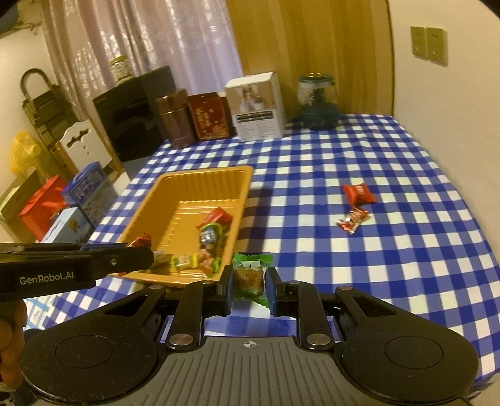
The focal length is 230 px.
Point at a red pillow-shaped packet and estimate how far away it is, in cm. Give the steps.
Position in the image: (358, 194)
Endpoints: (358, 184), (360, 205)
Size in pixels = √((360 - 358)² + (205 - 184)²) = 21 px
True size ≈ 3.7 cm
Distance from the camera = focal length · true size / size in pixels = 230 · 3.7 / 21 = 40.5 cm
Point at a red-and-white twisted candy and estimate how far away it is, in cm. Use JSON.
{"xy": [353, 220], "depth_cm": 35.8}
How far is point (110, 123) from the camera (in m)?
0.889
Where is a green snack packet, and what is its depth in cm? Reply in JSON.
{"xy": [252, 276], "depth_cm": 13.7}
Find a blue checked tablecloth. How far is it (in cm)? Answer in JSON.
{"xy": [391, 259], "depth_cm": 29.9}
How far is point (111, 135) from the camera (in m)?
0.934
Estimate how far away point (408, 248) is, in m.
0.302
